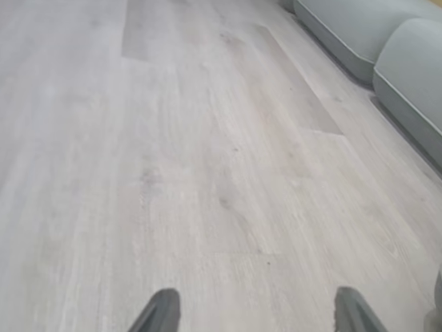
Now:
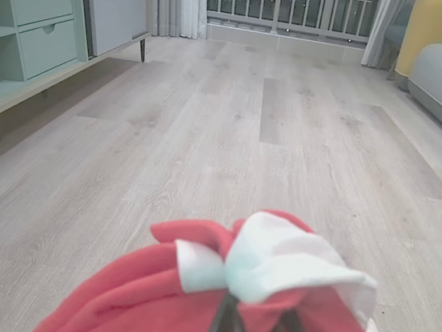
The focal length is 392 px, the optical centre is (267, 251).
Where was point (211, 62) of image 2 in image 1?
out of view
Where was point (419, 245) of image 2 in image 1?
[305, 183]
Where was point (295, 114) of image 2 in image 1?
[166, 26]
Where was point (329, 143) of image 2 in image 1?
[207, 63]
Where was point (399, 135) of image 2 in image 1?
[284, 60]
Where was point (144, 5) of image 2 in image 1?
out of view
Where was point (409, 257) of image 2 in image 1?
[295, 196]
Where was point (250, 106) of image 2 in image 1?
[110, 12]
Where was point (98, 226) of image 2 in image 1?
out of view
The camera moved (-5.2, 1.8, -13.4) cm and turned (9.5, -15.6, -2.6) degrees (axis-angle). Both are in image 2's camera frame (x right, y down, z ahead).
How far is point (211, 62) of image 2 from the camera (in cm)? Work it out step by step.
In image 1: out of view, so can't triangulate
Depth ~ 289.4 cm
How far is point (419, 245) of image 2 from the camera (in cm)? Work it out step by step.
In image 1: (305, 183)
Lens distortion: small
Corrected for the turn = (305, 183) rotated by (-9.5, 15.6, 2.6) degrees = (419, 251)
Parallax in y = 251 - 245 = 6 px, too small to triangulate
Depth ~ 113.2 cm
